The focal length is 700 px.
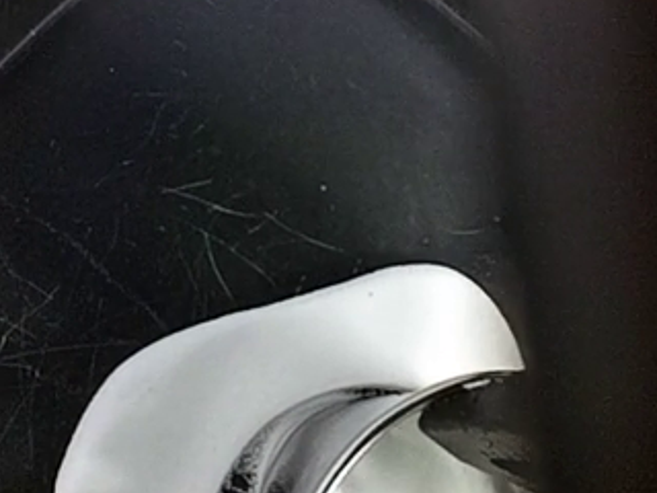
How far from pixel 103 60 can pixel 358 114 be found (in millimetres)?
58

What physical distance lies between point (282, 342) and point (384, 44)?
78 mm

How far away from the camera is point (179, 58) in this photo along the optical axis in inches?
5.66

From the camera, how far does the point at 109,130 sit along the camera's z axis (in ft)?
0.441

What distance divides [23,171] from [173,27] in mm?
46

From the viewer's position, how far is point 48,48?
0.437 ft

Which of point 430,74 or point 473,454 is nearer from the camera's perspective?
point 473,454

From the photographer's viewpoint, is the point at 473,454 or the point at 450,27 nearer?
the point at 473,454

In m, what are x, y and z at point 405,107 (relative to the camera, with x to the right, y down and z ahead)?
(0.018, -0.033, 0.163)

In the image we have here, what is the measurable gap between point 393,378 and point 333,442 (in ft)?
0.079

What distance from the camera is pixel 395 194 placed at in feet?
0.512

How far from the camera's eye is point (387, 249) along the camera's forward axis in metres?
0.152

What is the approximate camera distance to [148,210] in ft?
0.439

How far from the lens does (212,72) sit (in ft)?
0.479

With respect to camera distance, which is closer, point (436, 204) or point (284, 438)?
point (284, 438)

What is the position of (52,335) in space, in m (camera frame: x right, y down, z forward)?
(-0.050, 0.017, 0.121)

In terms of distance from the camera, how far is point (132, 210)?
0.435 feet

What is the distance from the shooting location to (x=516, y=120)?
17.5 cm

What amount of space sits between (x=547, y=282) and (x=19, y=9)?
5.16 inches

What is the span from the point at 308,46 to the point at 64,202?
0.067 m

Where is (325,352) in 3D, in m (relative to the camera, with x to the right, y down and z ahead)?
(-0.001, 0.020, 0.135)

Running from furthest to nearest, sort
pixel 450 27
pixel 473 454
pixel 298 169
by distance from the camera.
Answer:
pixel 450 27
pixel 298 169
pixel 473 454

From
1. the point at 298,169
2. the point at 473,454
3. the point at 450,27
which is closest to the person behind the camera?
the point at 473,454
